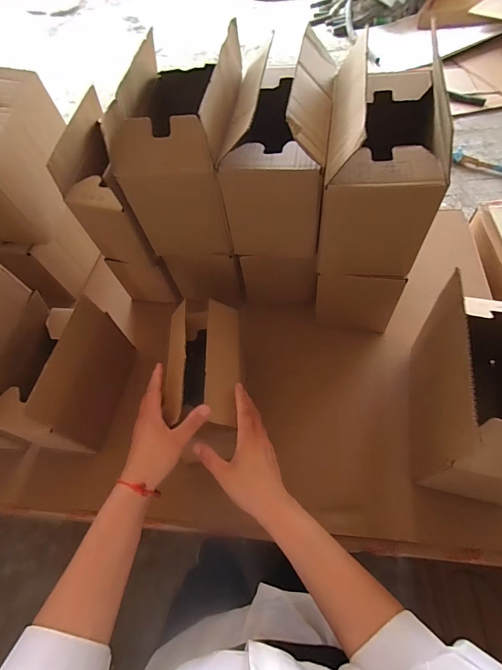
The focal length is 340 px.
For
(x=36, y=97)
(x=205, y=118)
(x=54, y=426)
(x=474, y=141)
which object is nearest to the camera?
(x=205, y=118)

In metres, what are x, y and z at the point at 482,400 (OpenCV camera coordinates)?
(0.402, 0.113, 0.595)

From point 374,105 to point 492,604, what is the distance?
40.74 inches

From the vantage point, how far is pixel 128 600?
1.144 m

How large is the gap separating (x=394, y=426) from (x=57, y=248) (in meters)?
0.676

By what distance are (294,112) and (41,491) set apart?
0.682 meters

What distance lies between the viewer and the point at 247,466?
1.271 feet

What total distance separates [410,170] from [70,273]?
656 mm

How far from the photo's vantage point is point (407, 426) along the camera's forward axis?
0.537 metres

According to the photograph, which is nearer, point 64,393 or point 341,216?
point 341,216

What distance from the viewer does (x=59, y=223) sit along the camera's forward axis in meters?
0.640

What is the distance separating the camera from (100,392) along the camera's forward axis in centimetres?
57.6

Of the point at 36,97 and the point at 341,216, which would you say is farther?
the point at 36,97

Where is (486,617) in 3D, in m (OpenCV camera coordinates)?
(0.538, 0.646, 0.785)

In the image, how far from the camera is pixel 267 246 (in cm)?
52.6

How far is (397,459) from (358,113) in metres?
0.458

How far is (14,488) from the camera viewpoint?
564 mm

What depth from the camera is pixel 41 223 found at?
58.6 cm

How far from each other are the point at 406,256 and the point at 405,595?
121.4 cm

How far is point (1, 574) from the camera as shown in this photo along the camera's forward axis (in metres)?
1.196

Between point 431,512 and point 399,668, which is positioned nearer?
point 399,668

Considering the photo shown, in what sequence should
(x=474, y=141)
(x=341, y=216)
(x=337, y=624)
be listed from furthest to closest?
(x=474, y=141), (x=341, y=216), (x=337, y=624)

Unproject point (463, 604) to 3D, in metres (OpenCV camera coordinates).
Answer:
(0.531, 0.674, 0.861)
